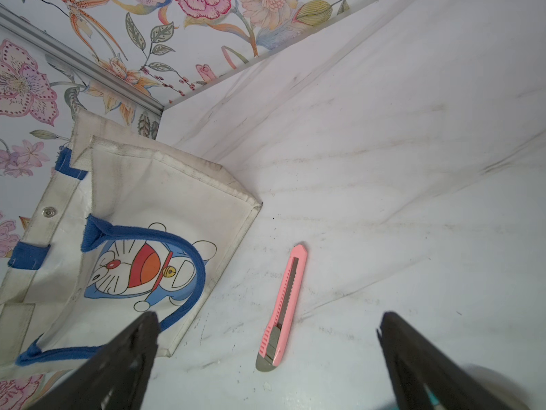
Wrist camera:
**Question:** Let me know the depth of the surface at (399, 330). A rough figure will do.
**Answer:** About 86 millimetres.

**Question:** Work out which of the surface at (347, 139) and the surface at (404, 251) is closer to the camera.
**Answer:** The closer one is the surface at (404, 251).

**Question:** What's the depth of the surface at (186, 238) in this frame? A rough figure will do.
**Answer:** It's roughly 334 millimetres from the lens.

